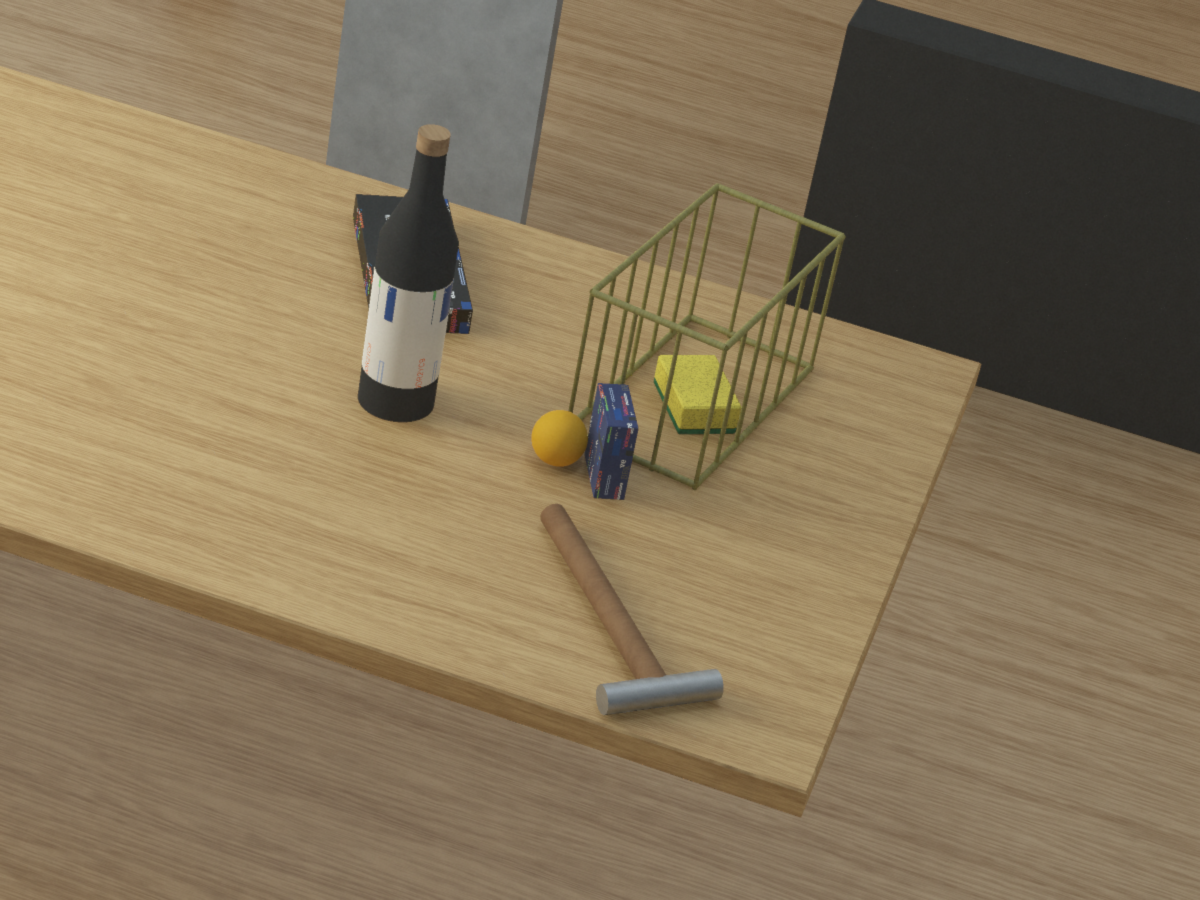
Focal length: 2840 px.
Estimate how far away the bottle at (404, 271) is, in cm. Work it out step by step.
True size ≈ 7.5 cm
Opposite edges: (375, 268), (453, 278)
Size in the image = sqrt((453 - 375)^2 + (278 - 268)^2) = 79 px
Distance = focal length * true size / size in the image = 2840 * 7.5 / 79 = 269.6 cm
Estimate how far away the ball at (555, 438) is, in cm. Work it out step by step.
True size ≈ 5.4 cm
Opposite edges: (531, 438), (587, 438)
Size in the image = 587 - 531 = 56 px
Distance = focal length * true size / size in the image = 2840 * 5.4 / 56 = 273.9 cm
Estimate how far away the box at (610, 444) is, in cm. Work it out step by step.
True size ≈ 11.0 cm
Opposite edges: (600, 498), (622, 385)
Size in the image = sqrt((622 - 600)^2 + (498 - 385)^2) = 115 px
Distance = focal length * true size / size in the image = 2840 * 11.0 / 115 = 271.7 cm
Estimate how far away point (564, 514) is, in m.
2.644
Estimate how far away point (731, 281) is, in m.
4.434
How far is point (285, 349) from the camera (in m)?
2.843
